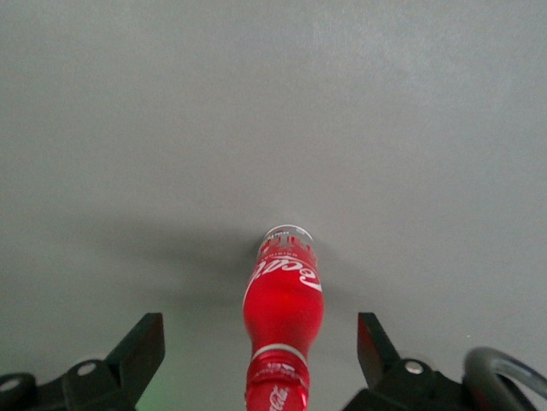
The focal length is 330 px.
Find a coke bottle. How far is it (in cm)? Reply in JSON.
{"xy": [284, 294], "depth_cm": 17.3}
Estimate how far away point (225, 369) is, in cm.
35.3
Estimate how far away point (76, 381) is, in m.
0.091
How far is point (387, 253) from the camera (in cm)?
32.1
